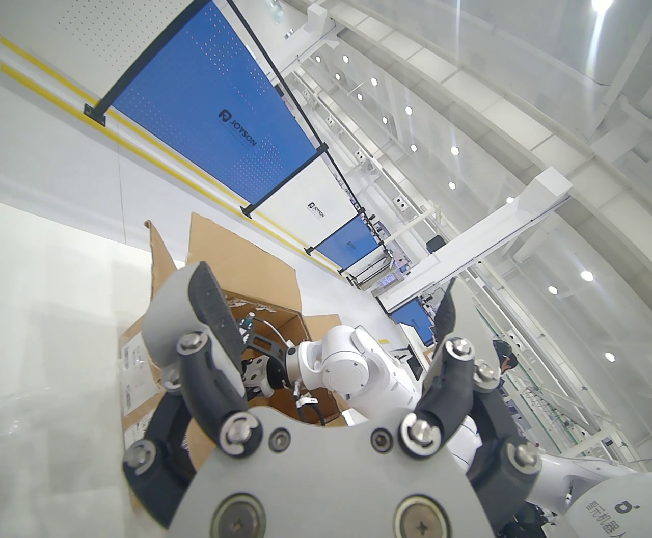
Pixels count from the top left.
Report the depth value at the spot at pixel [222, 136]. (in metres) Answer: 2.01 m
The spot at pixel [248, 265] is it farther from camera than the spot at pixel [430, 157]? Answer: No
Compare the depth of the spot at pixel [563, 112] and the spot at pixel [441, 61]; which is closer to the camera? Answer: The spot at pixel [563, 112]
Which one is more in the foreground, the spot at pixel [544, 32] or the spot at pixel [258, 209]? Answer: The spot at pixel [258, 209]
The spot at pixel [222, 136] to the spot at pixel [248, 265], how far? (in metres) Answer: 2.05 m
